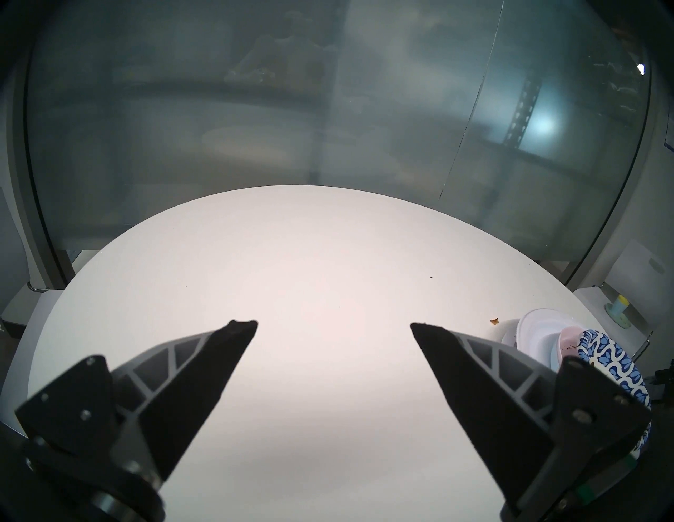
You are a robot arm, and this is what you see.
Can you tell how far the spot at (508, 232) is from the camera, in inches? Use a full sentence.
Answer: The depth of the spot at (508, 232) is 43.6in.
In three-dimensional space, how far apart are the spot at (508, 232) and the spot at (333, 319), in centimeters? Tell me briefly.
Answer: Straight-line distance, the spot at (508, 232) to the spot at (333, 319): 113.6cm.
